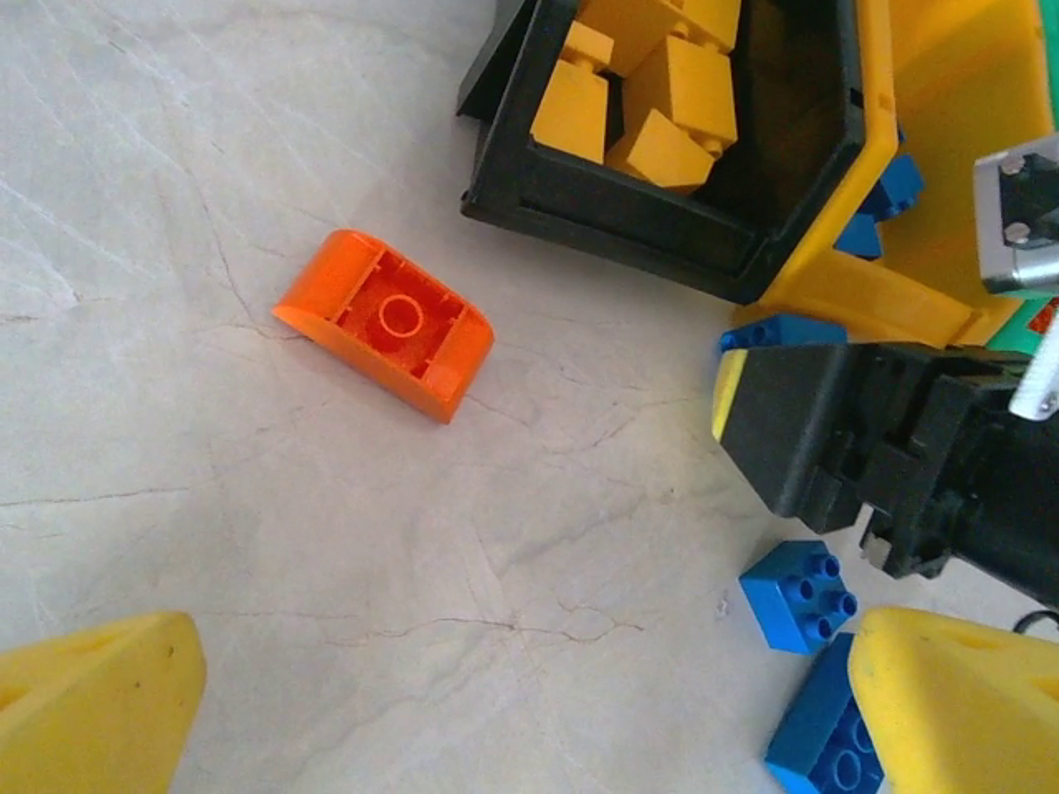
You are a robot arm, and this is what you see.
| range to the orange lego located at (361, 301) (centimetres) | 19.1 |
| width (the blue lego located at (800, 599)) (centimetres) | 3.5 |
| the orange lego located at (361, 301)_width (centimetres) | 3.5 |
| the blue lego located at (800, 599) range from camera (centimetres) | 23.5 |
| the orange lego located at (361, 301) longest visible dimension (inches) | 2.3 |
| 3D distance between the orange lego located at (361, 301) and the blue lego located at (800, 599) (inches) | 7.3 |
